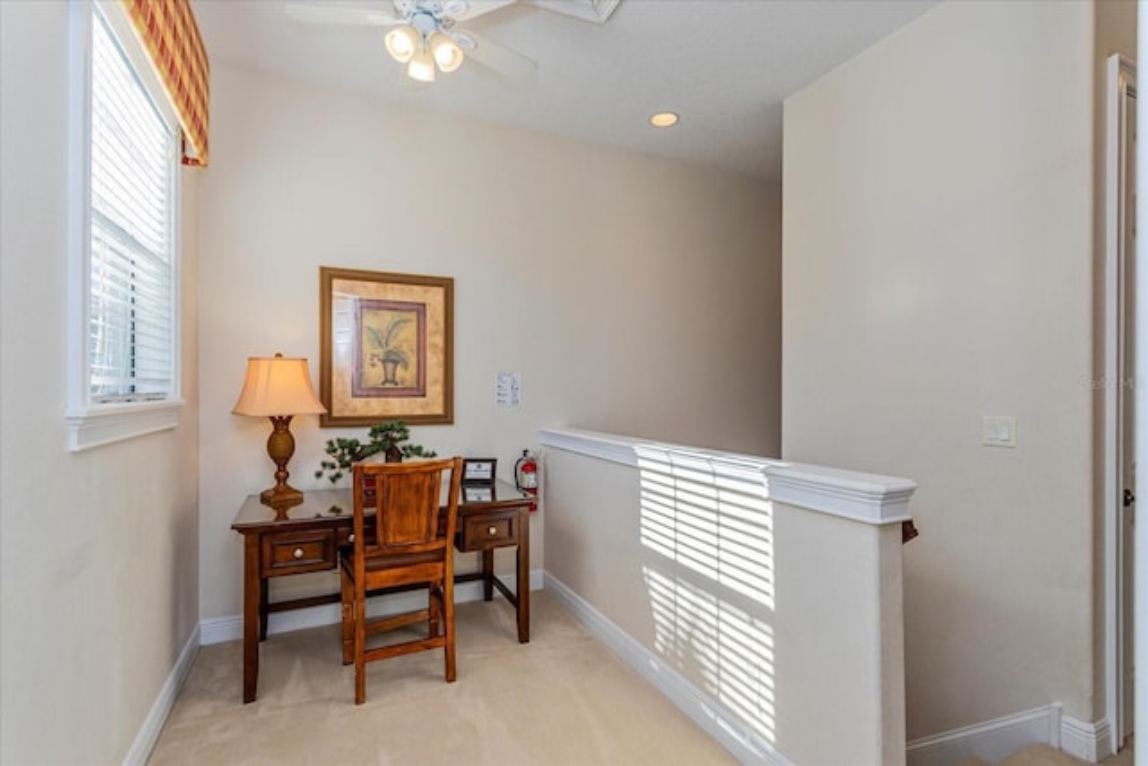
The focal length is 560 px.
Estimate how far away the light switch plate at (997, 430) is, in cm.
216.4
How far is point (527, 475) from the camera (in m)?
3.455
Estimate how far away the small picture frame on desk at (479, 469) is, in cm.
317.2
